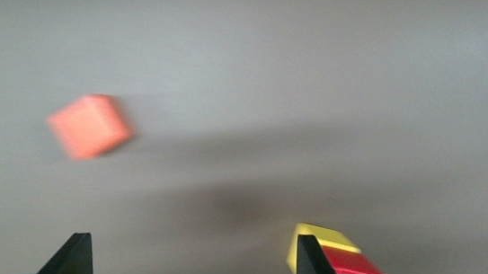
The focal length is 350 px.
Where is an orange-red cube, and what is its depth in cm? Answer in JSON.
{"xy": [92, 125], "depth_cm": 33.6}
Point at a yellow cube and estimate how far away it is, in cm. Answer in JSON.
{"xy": [329, 237], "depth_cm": 37.0}
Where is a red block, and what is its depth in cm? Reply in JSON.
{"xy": [347, 263], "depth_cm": 32.1}
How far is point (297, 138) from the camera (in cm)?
39.9
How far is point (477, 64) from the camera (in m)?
0.410
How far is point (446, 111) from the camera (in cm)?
40.9
